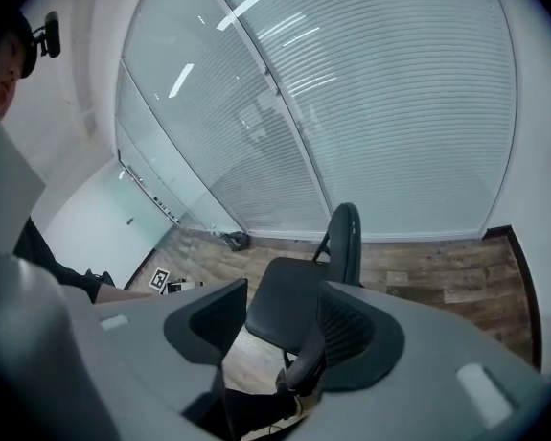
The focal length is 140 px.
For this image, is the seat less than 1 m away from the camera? Yep.
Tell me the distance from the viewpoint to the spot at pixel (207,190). I'd estimate 1.382 m.
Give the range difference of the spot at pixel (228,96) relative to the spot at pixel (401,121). 0.221 m farther.
